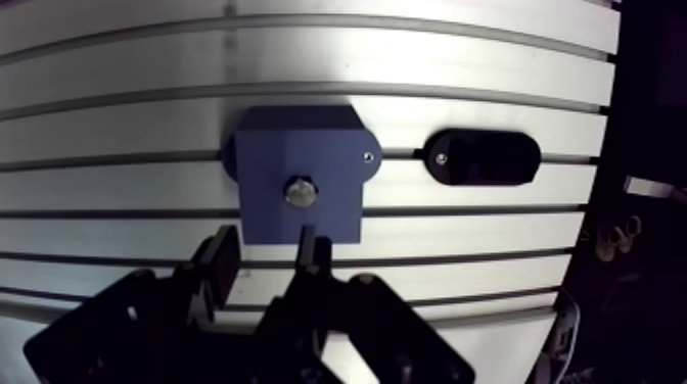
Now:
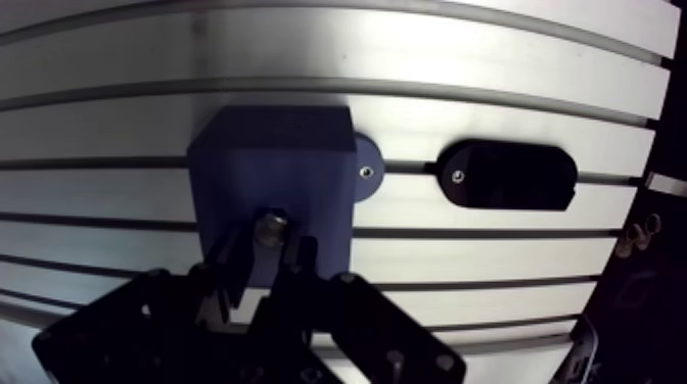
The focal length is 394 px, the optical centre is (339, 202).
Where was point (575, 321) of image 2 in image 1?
[555, 293]
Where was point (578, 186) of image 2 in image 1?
[543, 165]
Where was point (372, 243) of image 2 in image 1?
[376, 220]
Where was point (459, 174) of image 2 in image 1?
[442, 156]
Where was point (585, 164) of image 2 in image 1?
[548, 147]
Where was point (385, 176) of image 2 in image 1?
[382, 161]
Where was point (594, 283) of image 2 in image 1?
[569, 256]
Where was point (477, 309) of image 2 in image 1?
[467, 282]
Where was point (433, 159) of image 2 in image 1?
[421, 146]
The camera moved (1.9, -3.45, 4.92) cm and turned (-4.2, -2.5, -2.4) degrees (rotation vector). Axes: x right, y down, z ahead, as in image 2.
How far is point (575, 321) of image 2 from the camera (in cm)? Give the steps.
In image 1: (555, 293)
Lens distortion: too large to triangulate
Estimated depth ~ 32.7 cm
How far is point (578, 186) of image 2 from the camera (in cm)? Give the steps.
In image 1: (543, 165)
Lens distortion: too large to triangulate
Estimated depth ~ 25.2 cm
